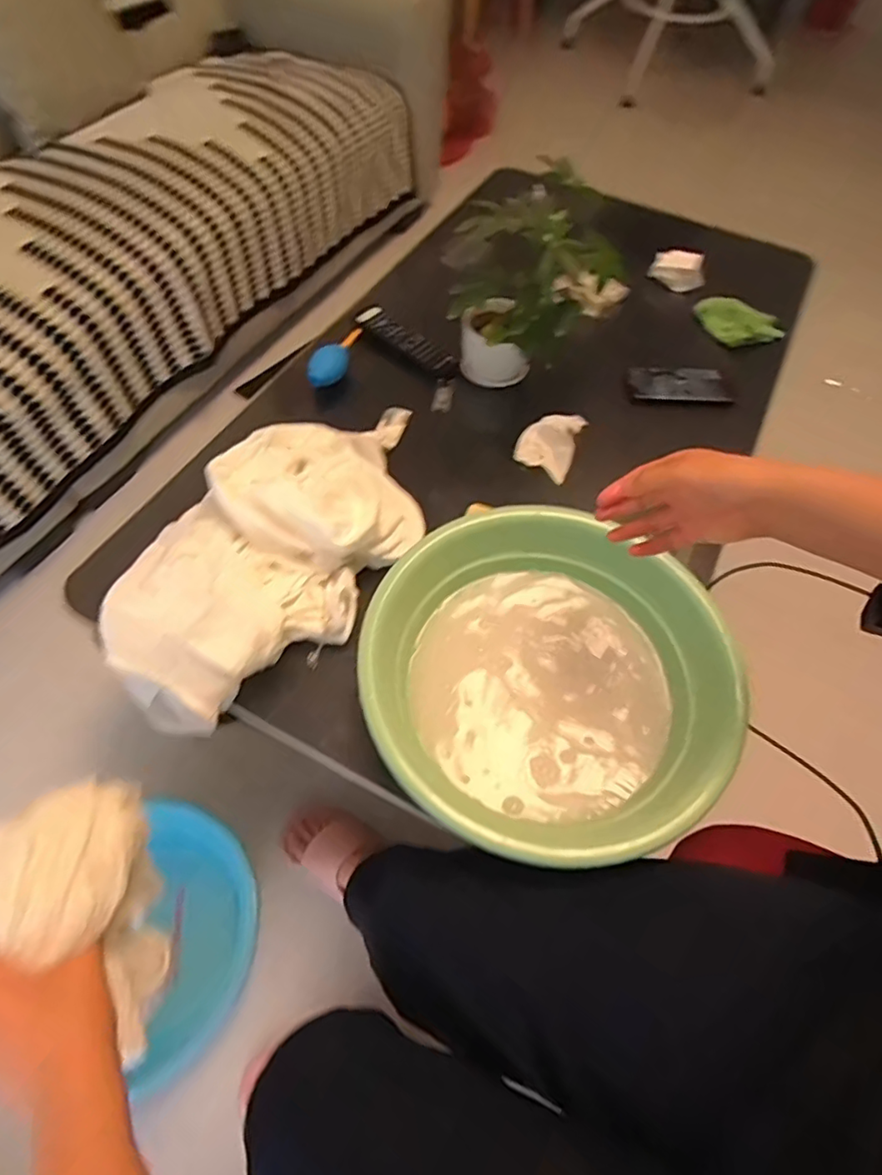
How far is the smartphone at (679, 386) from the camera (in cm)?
95.1
